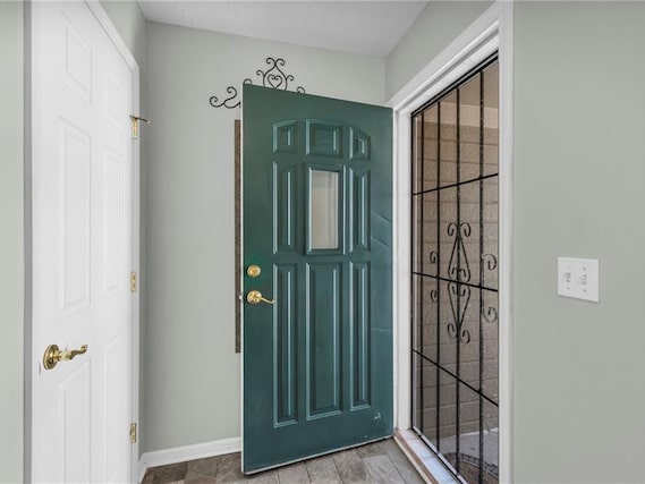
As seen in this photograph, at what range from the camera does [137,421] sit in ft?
5.63

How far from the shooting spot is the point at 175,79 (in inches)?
75.6

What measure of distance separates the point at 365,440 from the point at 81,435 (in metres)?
1.43

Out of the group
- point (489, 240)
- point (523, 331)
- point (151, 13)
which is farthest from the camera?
point (151, 13)

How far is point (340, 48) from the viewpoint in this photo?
2126 millimetres

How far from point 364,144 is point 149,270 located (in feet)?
4.55

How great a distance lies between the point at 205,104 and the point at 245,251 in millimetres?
870

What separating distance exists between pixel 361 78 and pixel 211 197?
47.0 inches

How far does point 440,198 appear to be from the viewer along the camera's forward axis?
1888mm

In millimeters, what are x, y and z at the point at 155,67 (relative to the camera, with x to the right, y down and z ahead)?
(-898, -942, 1901)

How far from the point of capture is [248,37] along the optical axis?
202 cm

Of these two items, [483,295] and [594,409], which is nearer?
[594,409]

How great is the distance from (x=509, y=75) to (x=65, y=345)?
5.48 ft

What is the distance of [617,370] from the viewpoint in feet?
2.85

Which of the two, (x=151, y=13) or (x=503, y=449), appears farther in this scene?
(x=151, y=13)

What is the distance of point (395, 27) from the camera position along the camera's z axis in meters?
1.93

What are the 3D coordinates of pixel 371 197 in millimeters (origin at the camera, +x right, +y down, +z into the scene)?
(286, -257, 2043)

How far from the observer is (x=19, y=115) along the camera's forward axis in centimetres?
85

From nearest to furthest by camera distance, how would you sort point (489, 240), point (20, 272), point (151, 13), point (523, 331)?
point (20, 272) < point (523, 331) < point (489, 240) < point (151, 13)

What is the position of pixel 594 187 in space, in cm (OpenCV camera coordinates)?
(72, -14, 92)

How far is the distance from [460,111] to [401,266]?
922 millimetres

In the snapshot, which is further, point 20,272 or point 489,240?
point 489,240

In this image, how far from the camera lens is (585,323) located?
3.12 ft
